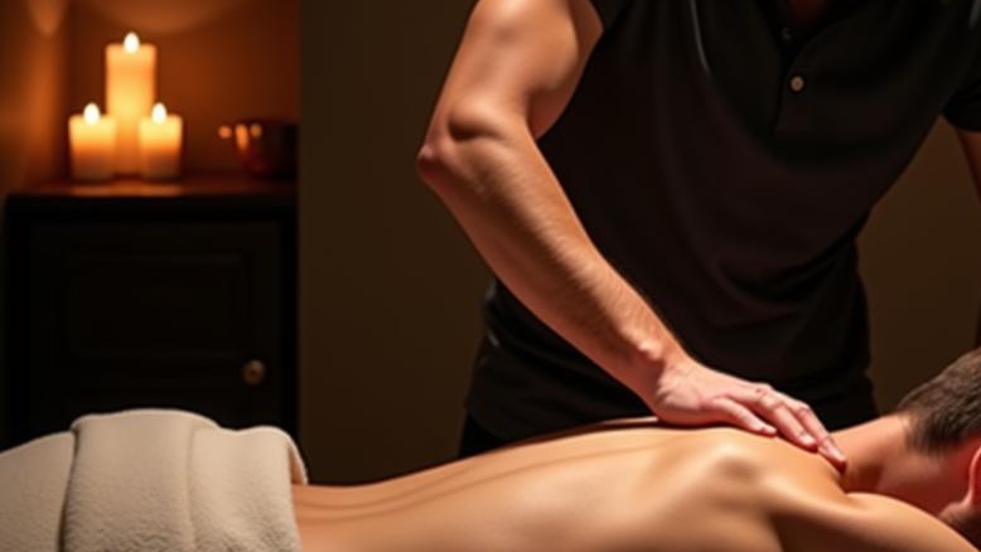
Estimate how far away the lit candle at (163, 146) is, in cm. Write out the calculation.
Opposite edges: (159, 102), (159, 180)
Real size ≈ 13.9 cm
Size in pixels = 180 − 102 = 78 px
Focal length ≈ 2190 px
Depth = focal length × real size ÷ size in pixels = 2190 × 13.9 ÷ 78 = 390.3 cm
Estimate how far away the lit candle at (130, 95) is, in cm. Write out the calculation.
Opposite edges: (130, 32), (130, 175)
Real size ≈ 26.0 cm
Size in pixels = 175 − 32 = 143 px
Depth = focal length × real size ÷ size in pixels = 2190 × 26.0 ÷ 143 = 398.2 cm
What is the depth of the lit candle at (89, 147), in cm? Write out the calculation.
Opposite edges: (93, 102), (93, 182)
Real size ≈ 14.2 cm
Size in pixels = 182 − 102 = 80 px
Depth = focal length × real size ÷ size in pixels = 2190 × 14.2 ÷ 80 = 388.7 cm
